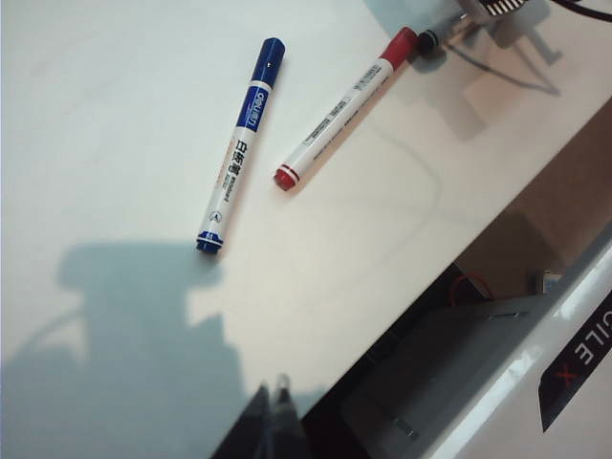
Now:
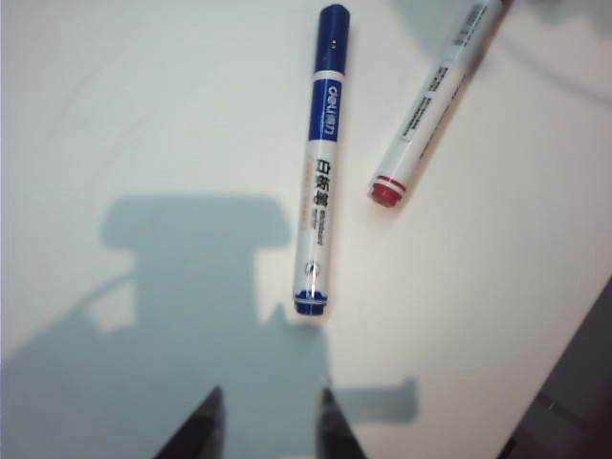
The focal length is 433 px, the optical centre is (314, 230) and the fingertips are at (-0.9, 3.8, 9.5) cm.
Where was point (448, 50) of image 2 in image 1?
[350, 91]
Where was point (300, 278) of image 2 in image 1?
[206, 223]
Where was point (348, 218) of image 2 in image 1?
[253, 191]
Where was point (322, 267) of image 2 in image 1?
[224, 217]
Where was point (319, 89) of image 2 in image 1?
[252, 92]
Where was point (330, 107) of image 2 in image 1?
[256, 107]
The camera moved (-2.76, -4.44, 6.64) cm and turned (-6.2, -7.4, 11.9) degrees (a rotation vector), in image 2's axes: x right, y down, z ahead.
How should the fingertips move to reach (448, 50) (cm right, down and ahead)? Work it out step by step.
Same point in image 1: (350, 91)
Lens distortion: small
With the camera's turn undone = (350, 91) rotated by (6.2, 7.4, -11.9) degrees = (373, 24)
Shift in x = 373 − 448 = -75 px
Pixels from centre = 373 − 314 = 59 px
Depth = (focal length × move right − pixels from centre × move ahead) ÷ shift = (433 × (-2.76) − 59 × 6.64) ÷ (-75) = (-1195.08 − 391.76) ÷ (-75) = -1586.84 ÷ (-75) = 21.2 cm
Right of the camera = (x − centre x) × depth ÷ focal length = (448 − 314) × 21.2 ÷ 433 = 6.6 cm
Down from the camera = (y − centre y) × depth ÷ focal length = (50 − 230) × 21.2 ÷ 433 = -8.8 cm
Offset = (right, down, depth) − fingertips = (6.6, -8.8, 21.2) − (-0.9, 3.8, 9.5) = (7.5, -12.6, 11.7) cm
Between the fingers? no
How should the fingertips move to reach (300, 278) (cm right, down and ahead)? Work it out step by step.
Same point in image 1: (206, 223)
Lens distortion: small
With the camera's turn undone = (206, 223) rotated by (6.2, 7.4, -11.9) degrees = (259, 193)
Shift in y = 193 − 278 = -85 px
Pixels from centre = 193 − 230 = -37 px
Depth = (focal length × move down − pixels from centre × move ahead) ÷ shift = (433 × (-4.44) − (-37) × 6.64) ÷ (-85) = (-1922.52 − (-245.68)) ÷ (-85) = -1676.84 ÷ (-85) = 19.7 cm
Right of the camera = (x − centre x) × depth ÷ focal length = (300 − 314) × 19.7 ÷ 433 = -0.6 cm
Down from the camera = (y − centre y) × depth ÷ focal length = (278 − 230) × 19.7 ÷ 433 = 2.2 cm
Offset = (right, down, depth) − fingertips = (-0.6, 2.2, 19.7) − (-0.9, 3.8, 9.5) = (0.3, -1.6, 10.2) cm
Between the fingers? no
